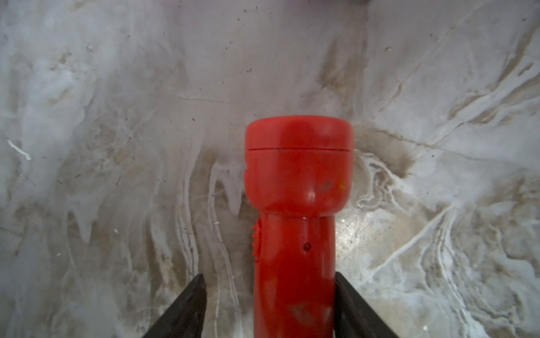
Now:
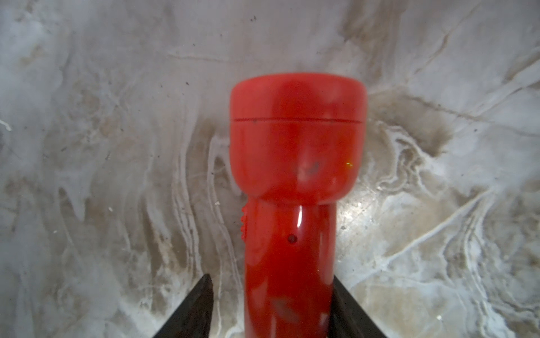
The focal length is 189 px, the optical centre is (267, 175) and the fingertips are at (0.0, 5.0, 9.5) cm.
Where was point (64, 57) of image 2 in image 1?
[88, 98]
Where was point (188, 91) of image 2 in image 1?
[194, 126]
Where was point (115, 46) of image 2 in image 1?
[133, 89]
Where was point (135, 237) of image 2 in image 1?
[137, 257]
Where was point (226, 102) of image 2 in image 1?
[226, 134]
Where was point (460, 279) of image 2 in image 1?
[439, 288]
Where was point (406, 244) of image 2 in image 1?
[387, 256]
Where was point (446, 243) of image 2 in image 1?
[422, 254]
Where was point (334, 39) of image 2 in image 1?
[313, 86]
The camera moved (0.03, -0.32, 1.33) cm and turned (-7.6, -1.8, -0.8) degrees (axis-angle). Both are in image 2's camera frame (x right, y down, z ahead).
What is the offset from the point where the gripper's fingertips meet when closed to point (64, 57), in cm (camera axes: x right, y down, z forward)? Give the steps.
Same point in image 1: (88, 98)
Lens distortion: small
Corrected for the turn = (88, 98) rotated by (7.6, 1.8, 0.8) degrees = (89, 67)
Shift in x = 89 − 64 = 25 px
Pixels from centre = 89 − 267 = -178 px
Depth = (focal length × move right − pixels from centre × move ahead) ÷ shift = (189 × 0.03 − (-178) × 1.33) ÷ 25 = (5.67 − (-236.74)) ÷ 25 = 242.41 ÷ 25 = 9.7 cm
Right of the camera ≈ -10.4 cm
Down from the camera ≈ -5.7 cm
Offset = (right, down, depth) − fingertips = (-10.4, -5.7, 9.7) − (0.0, 5.0, 9.5) = (-10.4, -10.7, 0.2) cm
Between the fingers? no
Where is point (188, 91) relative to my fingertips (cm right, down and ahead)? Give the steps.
Same point in image 1: (194, 126)
Lens distortion: small
Corrected for the turn = (194, 126) rotated by (7.6, 1.8, 0.8) degrees = (199, 98)
Shift in x = 199 − 188 = 11 px
Pixels from centre = 199 − 267 = -68 px
Depth = (focal length × move right − pixels from centre × move ahead) ÷ shift = (189 × 0.03 − (-68) × 1.33) ÷ 11 = (5.67 − (-90.44)) ÷ 11 = 96.11 ÷ 11 = 8.7 cm
Right of the camera ≈ -3.6 cm
Down from the camera ≈ -3.6 cm
Offset = (right, down, depth) − fingertips = (-3.6, -3.6, 8.7) − (0.0, 5.0, 9.5) = (-3.6, -8.6, -0.8) cm
Between the fingers? no
